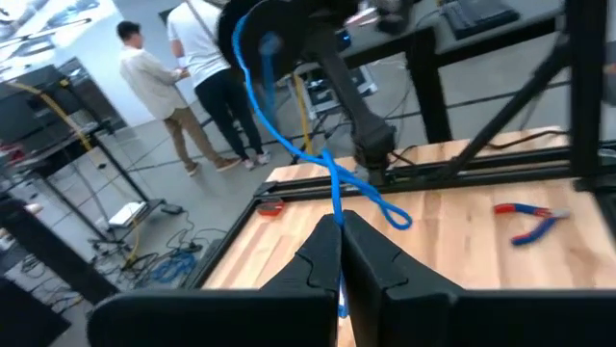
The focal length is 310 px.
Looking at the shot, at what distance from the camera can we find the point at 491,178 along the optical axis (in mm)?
599

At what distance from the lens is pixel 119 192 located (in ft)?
10.797

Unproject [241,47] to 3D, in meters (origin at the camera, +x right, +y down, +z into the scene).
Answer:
(-0.056, -0.104, 0.251)

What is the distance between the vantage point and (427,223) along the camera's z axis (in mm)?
591

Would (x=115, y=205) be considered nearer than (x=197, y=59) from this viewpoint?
No

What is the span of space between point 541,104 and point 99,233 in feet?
11.767

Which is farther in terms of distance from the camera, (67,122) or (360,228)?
(67,122)

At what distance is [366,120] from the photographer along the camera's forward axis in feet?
2.126

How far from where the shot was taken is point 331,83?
2.109ft

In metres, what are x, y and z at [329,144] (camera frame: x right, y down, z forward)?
(0.160, -0.269, 2.604)

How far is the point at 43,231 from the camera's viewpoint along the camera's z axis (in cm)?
158.8

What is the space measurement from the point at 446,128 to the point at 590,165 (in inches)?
21.52

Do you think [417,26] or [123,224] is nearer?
[417,26]

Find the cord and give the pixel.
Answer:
[336, 208]

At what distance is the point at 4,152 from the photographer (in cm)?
214.3

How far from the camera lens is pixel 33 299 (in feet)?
6.603

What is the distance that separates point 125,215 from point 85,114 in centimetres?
92.0

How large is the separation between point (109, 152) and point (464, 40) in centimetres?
286.9
